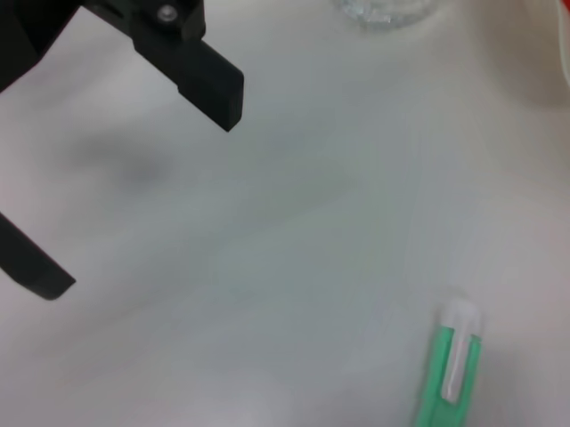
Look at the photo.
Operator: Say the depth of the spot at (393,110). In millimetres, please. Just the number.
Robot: 240
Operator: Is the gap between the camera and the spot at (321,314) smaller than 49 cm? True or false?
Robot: True
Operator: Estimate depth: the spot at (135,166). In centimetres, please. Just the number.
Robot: 24.0
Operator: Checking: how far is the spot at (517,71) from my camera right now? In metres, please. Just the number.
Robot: 0.242
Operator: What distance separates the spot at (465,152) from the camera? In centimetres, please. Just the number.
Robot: 23.0
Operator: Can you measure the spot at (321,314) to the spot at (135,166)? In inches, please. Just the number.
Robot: 4.1
